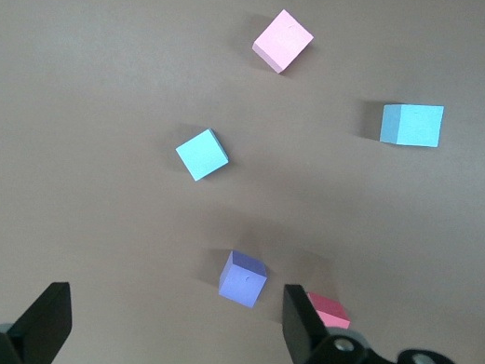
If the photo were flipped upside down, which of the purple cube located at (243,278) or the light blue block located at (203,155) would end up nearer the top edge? the purple cube
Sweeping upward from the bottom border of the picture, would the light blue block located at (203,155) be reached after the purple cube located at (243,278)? yes
